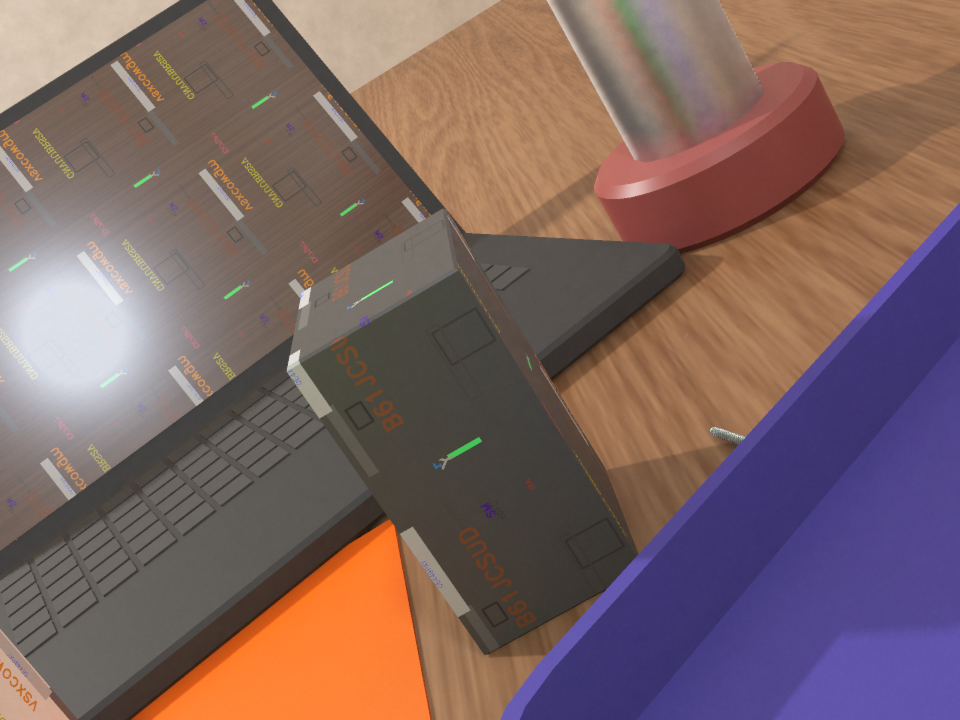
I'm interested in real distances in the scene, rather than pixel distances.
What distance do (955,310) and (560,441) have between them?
0.385ft

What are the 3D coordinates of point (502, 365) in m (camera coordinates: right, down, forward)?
(0.006, 0.001, 0.327)

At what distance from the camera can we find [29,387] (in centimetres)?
63.8

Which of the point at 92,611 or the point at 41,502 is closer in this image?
the point at 92,611

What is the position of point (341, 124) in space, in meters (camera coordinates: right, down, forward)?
(-0.074, -0.126, 0.698)

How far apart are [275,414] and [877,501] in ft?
1.108

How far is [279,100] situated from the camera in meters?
0.696

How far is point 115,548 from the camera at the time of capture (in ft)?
1.822

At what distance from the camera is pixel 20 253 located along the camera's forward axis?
654 mm

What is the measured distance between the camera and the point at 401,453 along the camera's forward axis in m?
0.333

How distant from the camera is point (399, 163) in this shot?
69.8cm

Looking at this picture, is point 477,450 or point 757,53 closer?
point 477,450

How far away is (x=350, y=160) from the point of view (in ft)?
2.276

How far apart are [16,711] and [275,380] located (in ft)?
0.911

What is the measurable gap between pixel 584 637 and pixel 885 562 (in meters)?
0.071

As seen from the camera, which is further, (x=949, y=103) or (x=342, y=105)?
(x=342, y=105)

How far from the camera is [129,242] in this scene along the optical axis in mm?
664

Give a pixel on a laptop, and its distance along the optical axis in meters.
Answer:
(190, 334), 0.657 meters
